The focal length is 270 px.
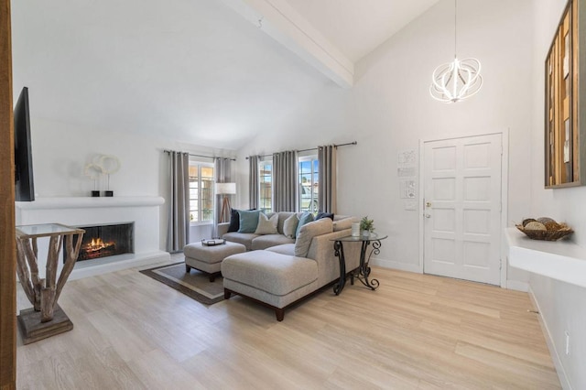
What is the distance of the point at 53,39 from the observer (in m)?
2.85

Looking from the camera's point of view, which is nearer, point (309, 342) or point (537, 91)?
point (309, 342)

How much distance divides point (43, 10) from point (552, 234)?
4447mm

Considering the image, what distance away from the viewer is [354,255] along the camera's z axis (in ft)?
12.1

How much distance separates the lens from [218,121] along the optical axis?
523 centimetres

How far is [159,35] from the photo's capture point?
10.4 feet

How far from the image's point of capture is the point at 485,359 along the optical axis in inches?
77.9

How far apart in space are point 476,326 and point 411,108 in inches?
117

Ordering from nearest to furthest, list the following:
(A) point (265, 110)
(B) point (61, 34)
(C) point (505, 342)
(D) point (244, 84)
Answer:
(C) point (505, 342) < (B) point (61, 34) < (D) point (244, 84) < (A) point (265, 110)

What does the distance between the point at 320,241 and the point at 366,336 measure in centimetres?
105

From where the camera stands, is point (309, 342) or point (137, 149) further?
point (137, 149)

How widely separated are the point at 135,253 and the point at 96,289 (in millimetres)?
1280

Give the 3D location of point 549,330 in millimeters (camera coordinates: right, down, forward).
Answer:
(2052, 1087, 2123)

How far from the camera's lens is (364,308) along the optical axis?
9.31ft

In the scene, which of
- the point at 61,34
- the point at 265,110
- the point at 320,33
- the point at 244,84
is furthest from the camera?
the point at 265,110

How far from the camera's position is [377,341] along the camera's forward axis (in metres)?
2.21

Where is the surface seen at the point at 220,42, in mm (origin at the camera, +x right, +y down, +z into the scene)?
(-960, -2011, 3504)

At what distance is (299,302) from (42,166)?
13.5ft

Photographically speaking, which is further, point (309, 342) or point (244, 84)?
point (244, 84)

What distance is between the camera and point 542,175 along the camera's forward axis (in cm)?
263

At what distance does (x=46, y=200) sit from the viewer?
11.8 ft

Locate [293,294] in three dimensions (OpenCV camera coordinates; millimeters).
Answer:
(5, 996, 2664)

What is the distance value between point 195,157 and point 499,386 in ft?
19.0
